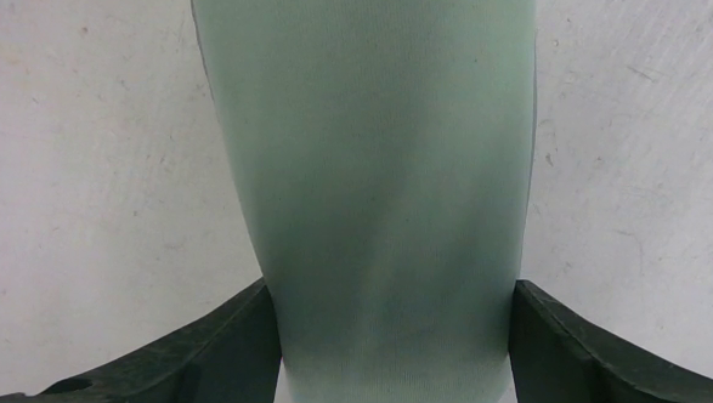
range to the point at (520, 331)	12.5 centimetres
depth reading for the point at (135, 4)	15.1 centimetres
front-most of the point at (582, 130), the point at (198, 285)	the point at (582, 130)
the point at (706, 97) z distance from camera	14.9 centimetres
